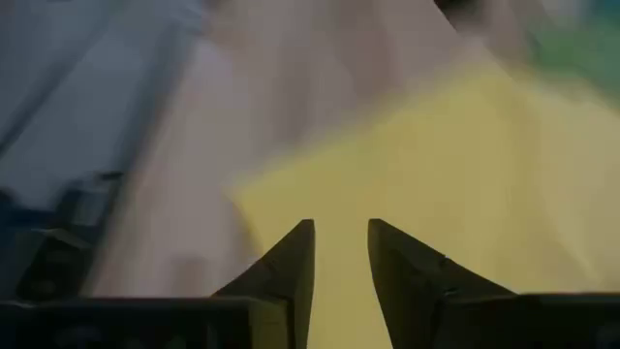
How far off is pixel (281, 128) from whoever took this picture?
252 mm
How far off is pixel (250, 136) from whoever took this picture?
252 mm
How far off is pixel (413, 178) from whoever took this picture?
216 mm
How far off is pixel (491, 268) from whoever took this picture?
181 mm
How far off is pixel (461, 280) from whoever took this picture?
63 mm
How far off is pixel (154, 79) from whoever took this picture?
300 mm
